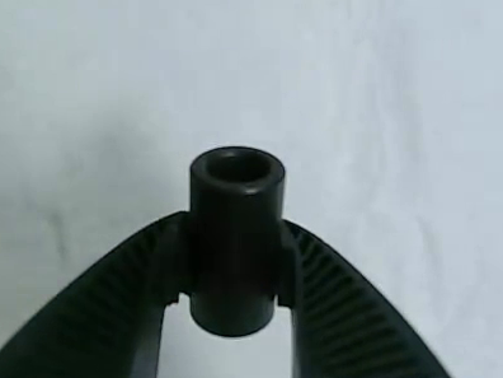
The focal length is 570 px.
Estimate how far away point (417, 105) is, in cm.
17.9
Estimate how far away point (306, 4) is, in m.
0.18
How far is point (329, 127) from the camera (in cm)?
17.7
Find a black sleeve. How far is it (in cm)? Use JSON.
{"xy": [235, 228], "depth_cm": 11.8}
